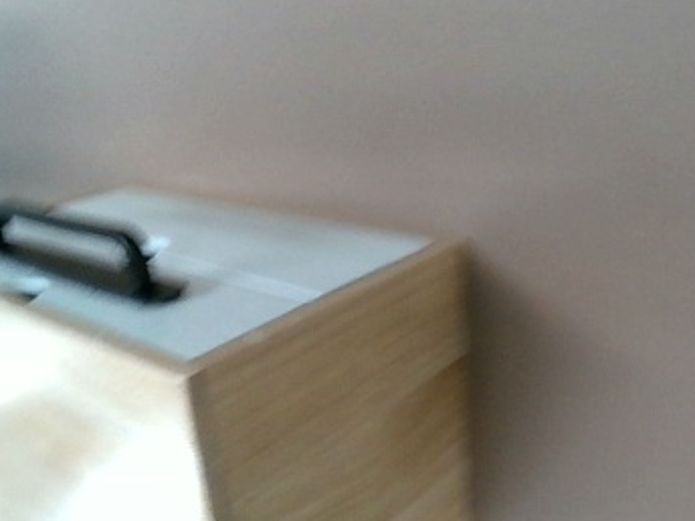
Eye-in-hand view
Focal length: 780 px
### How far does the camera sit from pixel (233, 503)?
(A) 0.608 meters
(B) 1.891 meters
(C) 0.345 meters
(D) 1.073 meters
C

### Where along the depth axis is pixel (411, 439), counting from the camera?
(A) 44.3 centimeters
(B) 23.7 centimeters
A

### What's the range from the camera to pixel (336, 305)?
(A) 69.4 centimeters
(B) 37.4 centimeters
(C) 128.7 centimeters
B

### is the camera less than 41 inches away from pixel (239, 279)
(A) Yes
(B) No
A

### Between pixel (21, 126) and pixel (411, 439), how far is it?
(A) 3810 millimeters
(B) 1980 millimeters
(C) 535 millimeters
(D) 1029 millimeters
C

